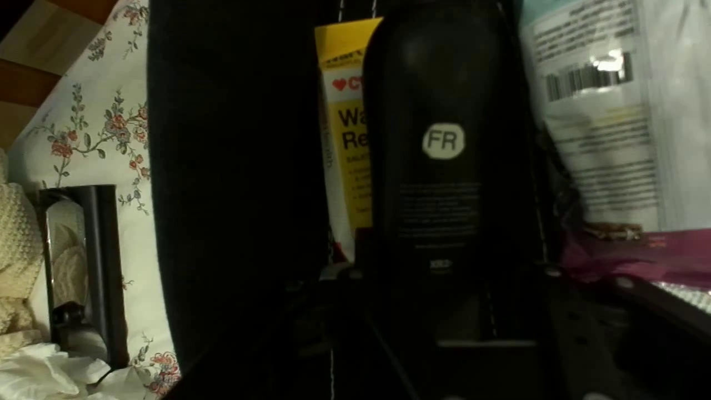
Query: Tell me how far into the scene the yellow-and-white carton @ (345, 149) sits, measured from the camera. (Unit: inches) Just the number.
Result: 6.4
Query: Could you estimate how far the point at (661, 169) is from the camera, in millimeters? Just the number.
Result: 123
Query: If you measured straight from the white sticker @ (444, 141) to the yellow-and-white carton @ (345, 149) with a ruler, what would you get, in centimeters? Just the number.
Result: 4.3
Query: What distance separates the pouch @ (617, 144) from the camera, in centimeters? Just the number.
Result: 12.6
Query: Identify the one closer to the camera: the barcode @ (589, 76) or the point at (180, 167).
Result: barcode @ (589, 76)
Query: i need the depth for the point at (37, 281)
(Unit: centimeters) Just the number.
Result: 33.7
